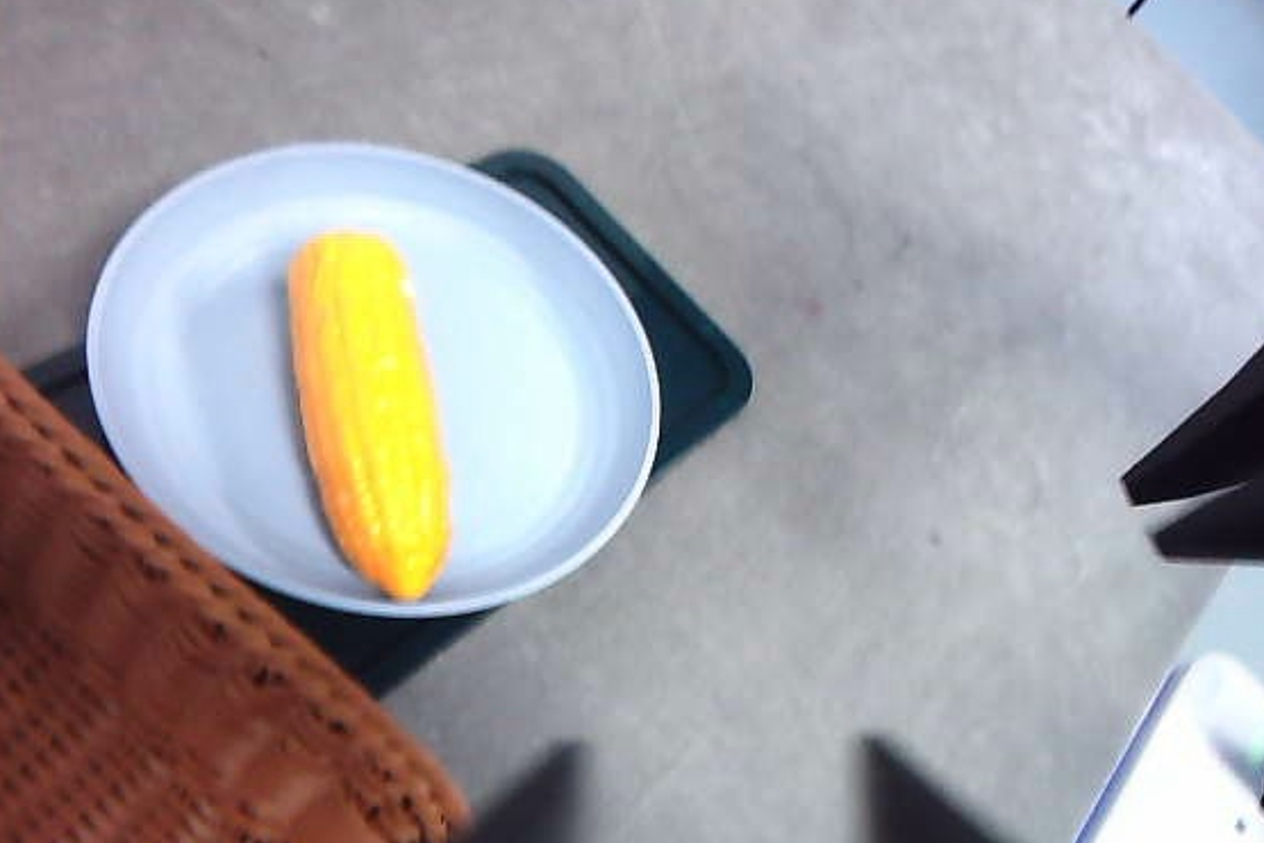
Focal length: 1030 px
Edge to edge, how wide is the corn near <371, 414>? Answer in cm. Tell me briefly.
4.7 cm
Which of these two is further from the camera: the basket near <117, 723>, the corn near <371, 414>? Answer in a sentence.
I'd go with the corn.
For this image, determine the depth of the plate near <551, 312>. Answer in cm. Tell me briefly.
45.8 cm.
